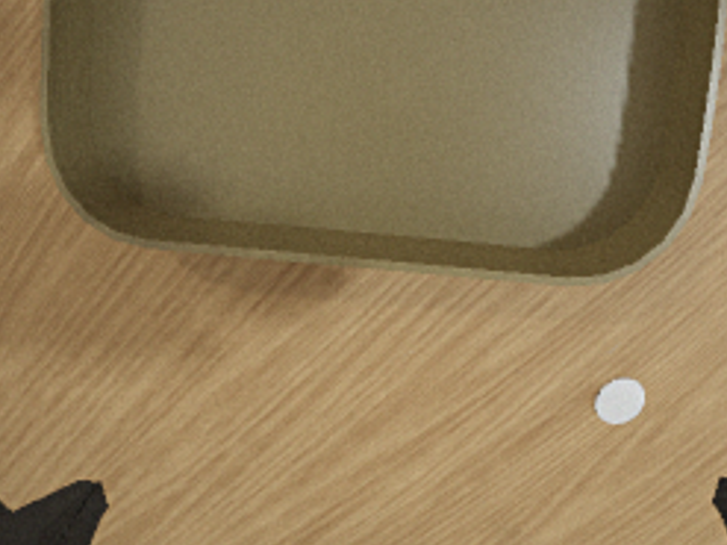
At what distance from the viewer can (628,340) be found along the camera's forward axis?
0.701 ft

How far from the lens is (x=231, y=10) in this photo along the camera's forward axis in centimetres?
18.5

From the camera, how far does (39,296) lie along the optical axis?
0.227 meters

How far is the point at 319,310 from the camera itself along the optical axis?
8.62 inches

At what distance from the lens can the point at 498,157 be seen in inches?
7.64

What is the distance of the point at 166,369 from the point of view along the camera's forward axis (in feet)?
0.761

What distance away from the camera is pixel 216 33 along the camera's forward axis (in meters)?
0.188

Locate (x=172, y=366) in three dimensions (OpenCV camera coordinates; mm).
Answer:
(-73, 36, 231)

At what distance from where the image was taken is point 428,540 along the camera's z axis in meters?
0.250
